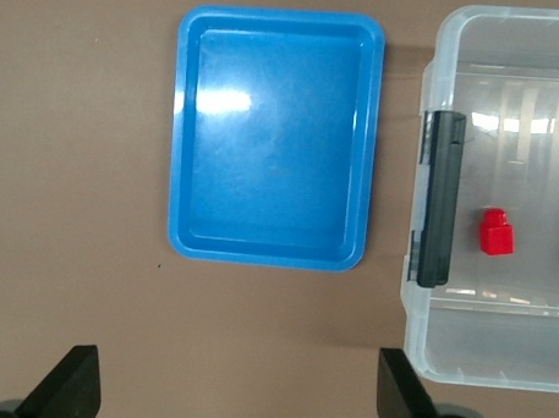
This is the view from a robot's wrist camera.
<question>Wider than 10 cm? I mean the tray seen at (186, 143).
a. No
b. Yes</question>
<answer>b</answer>
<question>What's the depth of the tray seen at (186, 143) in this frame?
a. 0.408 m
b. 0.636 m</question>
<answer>b</answer>
